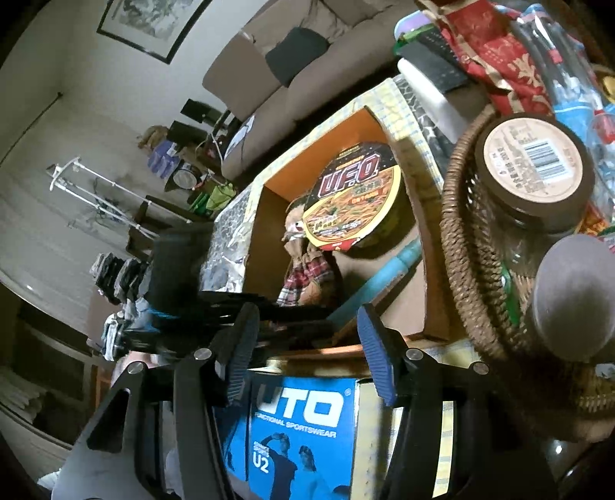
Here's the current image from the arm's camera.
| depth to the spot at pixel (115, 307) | 129.8 cm |
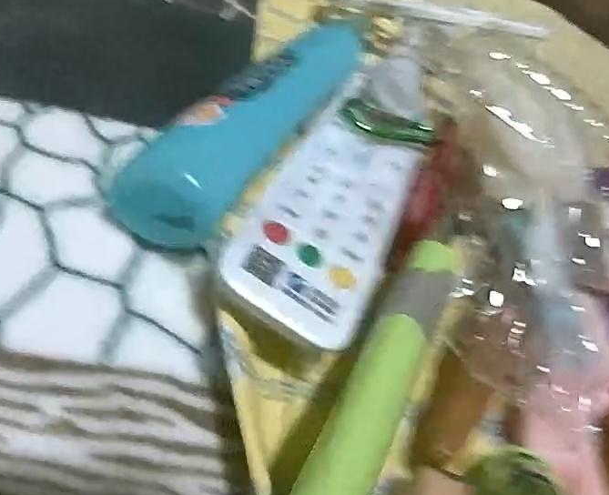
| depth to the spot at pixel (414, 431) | 16.3 cm |
